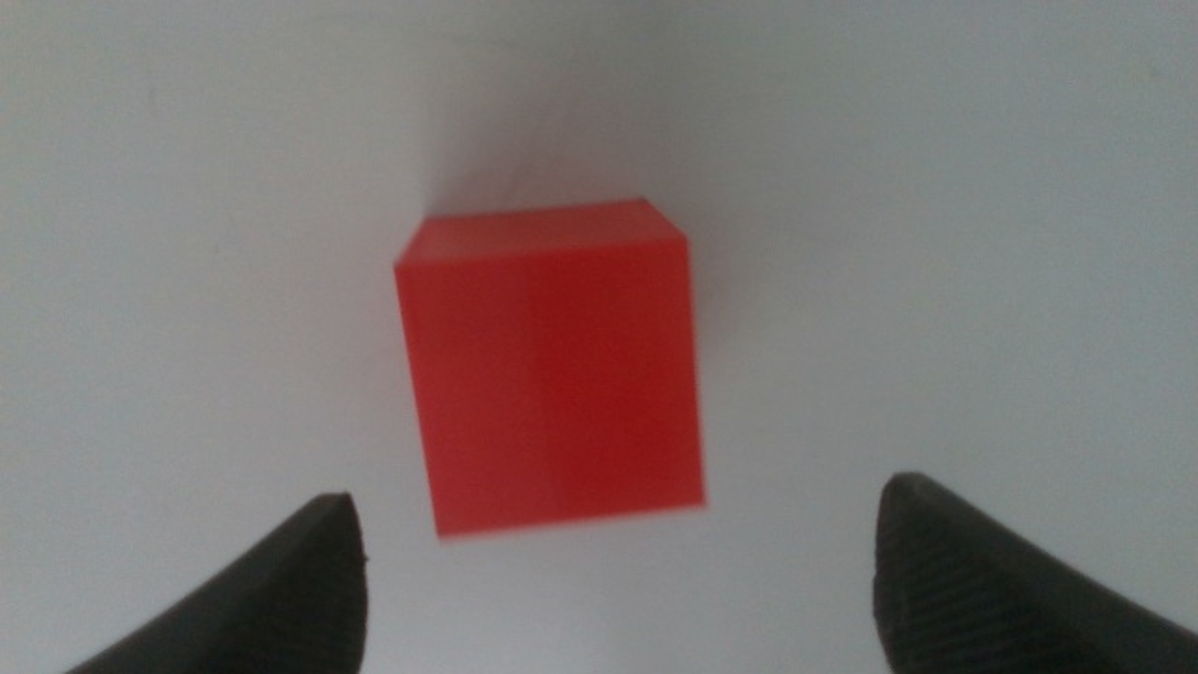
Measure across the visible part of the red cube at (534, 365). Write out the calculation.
Physical size ≈ 4.6 cm
Edges: (412, 381), (694, 346)
Apparent size = √((694 − 412)² + (381 − 346)²) = 284 px
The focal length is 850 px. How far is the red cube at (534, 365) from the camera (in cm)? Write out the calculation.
Distance = focal length × physical size / apparent size = 850 × 4.6 / 284 = 13.8 cm
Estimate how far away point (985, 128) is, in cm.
19.0
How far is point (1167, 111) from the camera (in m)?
0.195
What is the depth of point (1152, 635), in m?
0.076
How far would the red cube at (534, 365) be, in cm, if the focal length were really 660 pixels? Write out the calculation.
Distance = focal length × physical size / apparent size = 660 × 4.6 / 284 = 10.7 cm
